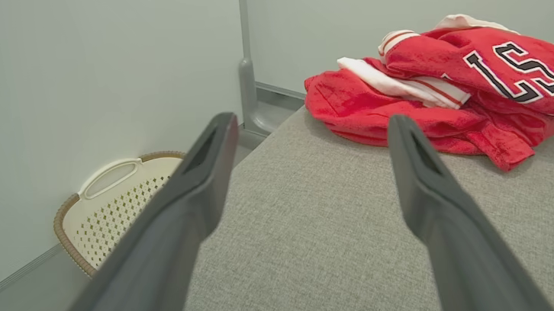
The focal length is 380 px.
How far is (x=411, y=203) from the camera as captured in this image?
0.09 metres

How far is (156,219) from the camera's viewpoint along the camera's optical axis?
0.245 ft

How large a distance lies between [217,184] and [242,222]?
22.3 centimetres

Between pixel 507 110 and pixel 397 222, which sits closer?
pixel 397 222

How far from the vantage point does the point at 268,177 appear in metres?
0.34

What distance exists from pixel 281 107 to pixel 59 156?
0.64m

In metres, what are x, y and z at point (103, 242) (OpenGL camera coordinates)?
(-0.300, -0.149, -0.684)

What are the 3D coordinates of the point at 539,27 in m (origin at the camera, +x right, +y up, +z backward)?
(0.515, 0.247, -0.666)

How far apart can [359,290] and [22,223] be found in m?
0.54

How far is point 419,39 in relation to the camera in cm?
33.9

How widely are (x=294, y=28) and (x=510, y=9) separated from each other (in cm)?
50.7

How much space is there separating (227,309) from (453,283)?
209 millimetres

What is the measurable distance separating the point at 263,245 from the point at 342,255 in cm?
5.7

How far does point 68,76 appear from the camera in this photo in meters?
0.54

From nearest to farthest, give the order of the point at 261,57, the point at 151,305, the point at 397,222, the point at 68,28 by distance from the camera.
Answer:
the point at 151,305 → the point at 397,222 → the point at 68,28 → the point at 261,57

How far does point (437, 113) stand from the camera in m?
0.32

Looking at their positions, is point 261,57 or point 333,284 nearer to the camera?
point 333,284

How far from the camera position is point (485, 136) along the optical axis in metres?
0.32

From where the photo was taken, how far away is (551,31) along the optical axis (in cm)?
65.8

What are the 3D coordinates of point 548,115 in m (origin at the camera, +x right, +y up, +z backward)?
(0.234, 0.033, -0.302)

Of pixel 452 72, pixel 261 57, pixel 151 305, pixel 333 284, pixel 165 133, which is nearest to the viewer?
pixel 151 305

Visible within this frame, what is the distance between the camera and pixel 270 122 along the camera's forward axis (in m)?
1.02

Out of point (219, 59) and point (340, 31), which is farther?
point (340, 31)
